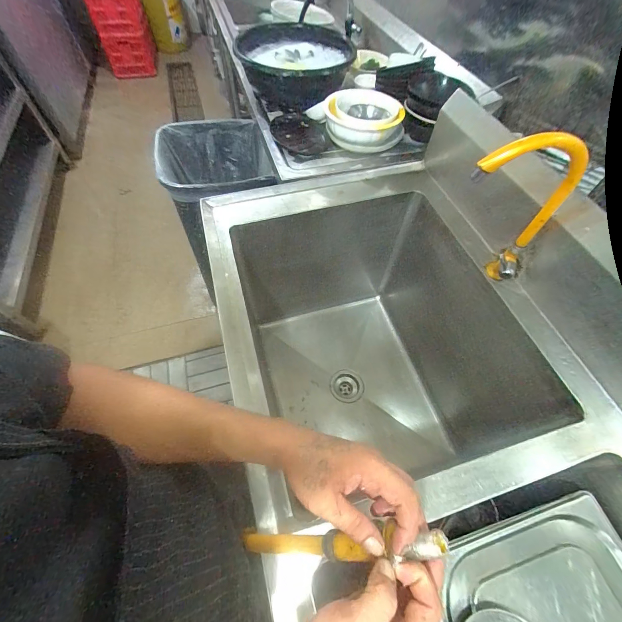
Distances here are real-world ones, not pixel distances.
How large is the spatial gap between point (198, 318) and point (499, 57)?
1558 millimetres

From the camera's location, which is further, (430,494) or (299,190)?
(299,190)

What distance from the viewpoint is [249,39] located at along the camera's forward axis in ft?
3.94

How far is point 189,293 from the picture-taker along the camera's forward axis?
1.75m

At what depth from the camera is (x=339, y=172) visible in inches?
34.35

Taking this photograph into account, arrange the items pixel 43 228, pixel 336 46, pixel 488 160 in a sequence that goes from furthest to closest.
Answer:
pixel 43 228
pixel 336 46
pixel 488 160

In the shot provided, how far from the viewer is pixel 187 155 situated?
125.4 cm

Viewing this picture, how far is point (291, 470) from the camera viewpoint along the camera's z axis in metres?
0.31

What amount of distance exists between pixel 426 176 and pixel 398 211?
0.12 metres

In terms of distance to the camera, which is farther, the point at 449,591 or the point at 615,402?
the point at 615,402

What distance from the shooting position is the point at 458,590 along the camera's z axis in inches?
19.19

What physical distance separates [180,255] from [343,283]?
1.24 m

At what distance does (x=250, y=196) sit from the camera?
826 mm

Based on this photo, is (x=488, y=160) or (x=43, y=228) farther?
(x=43, y=228)

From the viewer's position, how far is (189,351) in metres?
1.62

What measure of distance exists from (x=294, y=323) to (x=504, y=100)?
96.6 cm

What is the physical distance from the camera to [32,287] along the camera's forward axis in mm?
1593

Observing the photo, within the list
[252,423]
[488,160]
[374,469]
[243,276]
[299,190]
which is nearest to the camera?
[374,469]

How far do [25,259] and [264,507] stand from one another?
1922mm

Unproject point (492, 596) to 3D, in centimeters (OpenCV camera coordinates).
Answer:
(28.9, 45.5, 49.0)

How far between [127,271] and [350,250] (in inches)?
54.74

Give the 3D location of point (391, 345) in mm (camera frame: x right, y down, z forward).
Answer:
(327, 139, 1254)

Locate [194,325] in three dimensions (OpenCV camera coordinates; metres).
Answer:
(-0.619, 0.077, 1.628)
